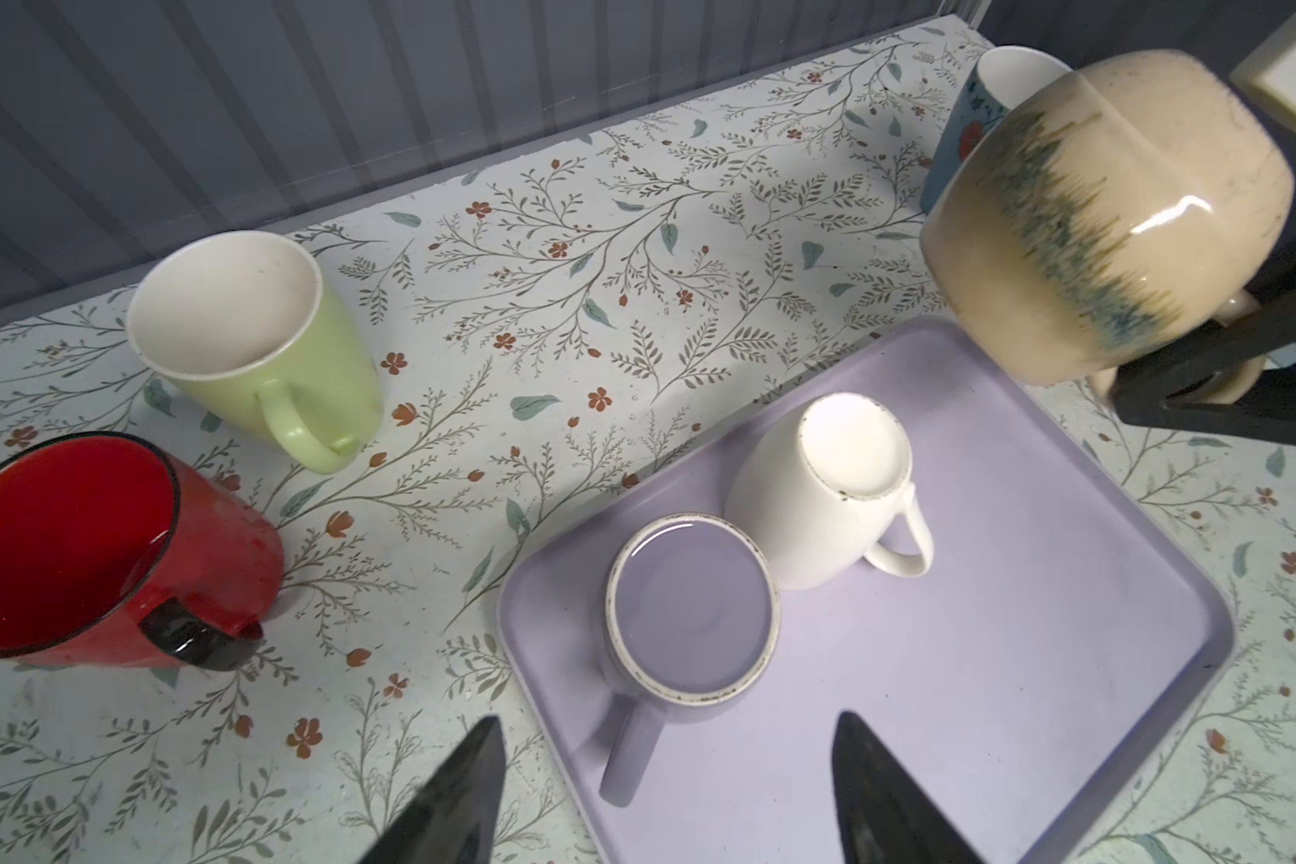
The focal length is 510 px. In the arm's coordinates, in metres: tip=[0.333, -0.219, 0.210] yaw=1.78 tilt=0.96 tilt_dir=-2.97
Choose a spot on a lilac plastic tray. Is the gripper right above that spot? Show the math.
Lilac plastic tray: at (1021, 668)
Spot straight below the gripper: (646, 745)
Error right in the image: about 0.220 m
Error up in the image: about 0.035 m
Image right, in the arm's axes = (cos(yaw), sin(yaw)) = (cos(1.78), sin(1.78)) = (-0.208, 0.978)
Image up, in the arm's axes = (-sin(yaw), cos(yaw)) = (-0.978, -0.208)
Move = error right * image right + error up * image up = 0.220 * (-0.208, 0.978) + 0.035 * (-0.978, -0.208) = (-0.080, 0.208) m
Target = tip + move = (0.333, -0.219) + (-0.080, 0.208) = (0.253, -0.011) m
Distance to move = sqrt((-0.080)^2 + 0.208^2) = 0.223 m
Lined up (within 0.02 m)? 0.223 >= 0.02, so no
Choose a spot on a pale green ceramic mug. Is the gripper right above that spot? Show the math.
Pale green ceramic mug: at (241, 325)
Spot straight below the gripper: (646, 745)
Error right in the image: about -0.225 m
Error up in the image: about 0.194 m
Image right, in the arm's axes = (cos(yaw), sin(yaw)) = (cos(1.78), sin(1.78)) = (-0.208, 0.978)
Image up, in the arm's axes = (-sin(yaw), cos(yaw)) = (-0.978, -0.208)
Move = error right * image right + error up * image up = -0.225 * (-0.208, 0.978) + 0.194 * (-0.978, -0.208) = (-0.143, -0.260) m
Target = tip + move = (0.333, -0.219) + (-0.143, -0.260) = (0.190, -0.479) m
Distance to move = sqrt((-0.143)^2 + (-0.260)^2) = 0.297 m
Lined up (within 0.02 m)? 0.297 >= 0.02, so no
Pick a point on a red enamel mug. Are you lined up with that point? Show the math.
Red enamel mug: at (105, 561)
Spot straight below the gripper: (646, 745)
Error right in the image: about -0.275 m
Error up in the image: about 0.081 m
Image right, in the arm's axes = (cos(yaw), sin(yaw)) = (cos(1.78), sin(1.78)) = (-0.208, 0.978)
Image up, in the arm's axes = (-sin(yaw), cos(yaw)) = (-0.978, -0.208)
Move = error right * image right + error up * image up = -0.275 * (-0.208, 0.978) + 0.081 * (-0.978, -0.208) = (-0.022, -0.286) m
Target = tip + move = (0.333, -0.219) + (-0.022, -0.286) = (0.311, -0.505) m
Distance to move = sqrt((-0.022)^2 + (-0.286)^2) = 0.287 m
Lined up (within 0.02 m)? 0.287 >= 0.02, so no
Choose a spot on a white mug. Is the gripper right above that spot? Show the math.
White mug: at (820, 492)
Spot straight below the gripper: (646, 745)
Error right in the image: about 0.074 m
Error up in the image: about 0.091 m
Image right, in the arm's axes = (cos(yaw), sin(yaw)) = (cos(1.78), sin(1.78)) = (-0.208, 0.978)
Image up, in the arm's axes = (-sin(yaw), cos(yaw)) = (-0.978, -0.208)
Move = error right * image right + error up * image up = 0.074 * (-0.208, 0.978) + 0.091 * (-0.978, -0.208) = (-0.104, 0.053) m
Target = tip + move = (0.333, -0.219) + (-0.104, 0.053) = (0.229, -0.166) m
Distance to move = sqrt((-0.104)^2 + 0.053^2) = 0.117 m
Lined up (within 0.02 m)? 0.117 >= 0.02, so no
